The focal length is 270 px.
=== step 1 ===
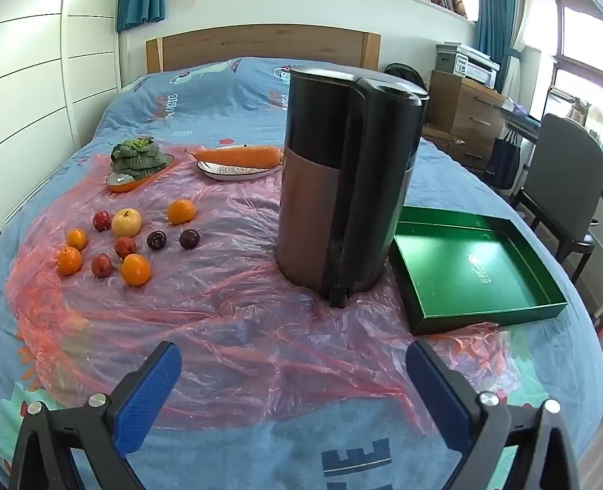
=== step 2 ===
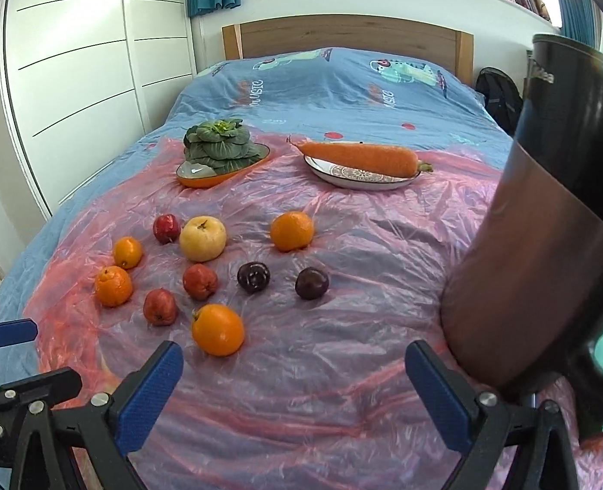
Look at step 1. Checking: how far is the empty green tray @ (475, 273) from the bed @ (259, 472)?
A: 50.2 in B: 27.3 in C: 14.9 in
C
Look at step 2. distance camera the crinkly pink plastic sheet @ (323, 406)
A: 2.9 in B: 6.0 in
B
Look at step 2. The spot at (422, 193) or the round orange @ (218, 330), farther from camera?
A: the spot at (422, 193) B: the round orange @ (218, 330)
A
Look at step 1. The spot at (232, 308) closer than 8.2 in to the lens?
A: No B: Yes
A
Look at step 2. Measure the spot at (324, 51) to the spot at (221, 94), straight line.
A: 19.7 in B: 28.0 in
A
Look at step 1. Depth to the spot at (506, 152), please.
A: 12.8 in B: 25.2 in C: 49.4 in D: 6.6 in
C
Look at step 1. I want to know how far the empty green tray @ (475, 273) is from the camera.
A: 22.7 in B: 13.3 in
B
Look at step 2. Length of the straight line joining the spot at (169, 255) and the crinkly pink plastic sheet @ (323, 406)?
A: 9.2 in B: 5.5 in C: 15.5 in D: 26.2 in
A
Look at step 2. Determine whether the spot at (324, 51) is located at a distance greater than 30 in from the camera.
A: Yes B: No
A
